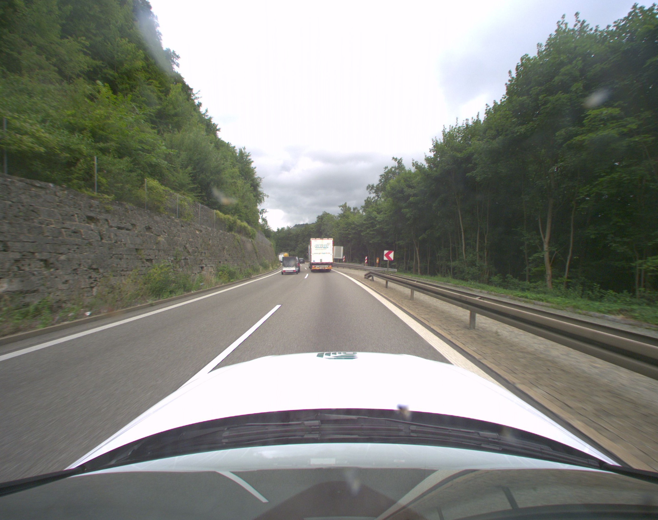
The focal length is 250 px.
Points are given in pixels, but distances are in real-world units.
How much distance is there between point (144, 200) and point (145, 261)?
3.09m

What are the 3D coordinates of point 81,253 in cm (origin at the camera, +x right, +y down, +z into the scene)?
(-781, -15, 764)

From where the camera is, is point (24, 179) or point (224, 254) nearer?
point (24, 179)

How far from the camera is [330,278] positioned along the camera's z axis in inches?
750

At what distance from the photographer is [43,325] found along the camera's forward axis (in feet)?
18.5

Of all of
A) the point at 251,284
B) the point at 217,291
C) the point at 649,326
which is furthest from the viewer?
the point at 251,284

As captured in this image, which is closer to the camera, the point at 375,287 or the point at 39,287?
the point at 39,287

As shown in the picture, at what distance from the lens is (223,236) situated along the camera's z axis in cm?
1941

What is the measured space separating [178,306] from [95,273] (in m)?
2.67

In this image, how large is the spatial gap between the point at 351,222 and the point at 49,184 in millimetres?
42514

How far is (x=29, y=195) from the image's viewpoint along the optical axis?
6617 mm

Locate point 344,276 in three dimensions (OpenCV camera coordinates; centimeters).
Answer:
(89, 153, 2067)

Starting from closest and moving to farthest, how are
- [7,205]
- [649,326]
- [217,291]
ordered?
[7,205] < [649,326] < [217,291]

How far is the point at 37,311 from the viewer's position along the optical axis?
595 centimetres

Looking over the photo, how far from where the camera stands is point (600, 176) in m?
11.5

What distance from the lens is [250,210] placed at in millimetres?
35023

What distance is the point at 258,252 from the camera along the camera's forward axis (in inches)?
1215

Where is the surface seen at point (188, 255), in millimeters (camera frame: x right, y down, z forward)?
(-7993, -174, 13593)

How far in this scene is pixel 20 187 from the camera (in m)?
6.48

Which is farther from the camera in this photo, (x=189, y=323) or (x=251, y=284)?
(x=251, y=284)

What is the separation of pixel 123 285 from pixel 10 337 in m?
4.12

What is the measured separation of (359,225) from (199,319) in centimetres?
4234

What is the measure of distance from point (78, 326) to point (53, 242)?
277 cm
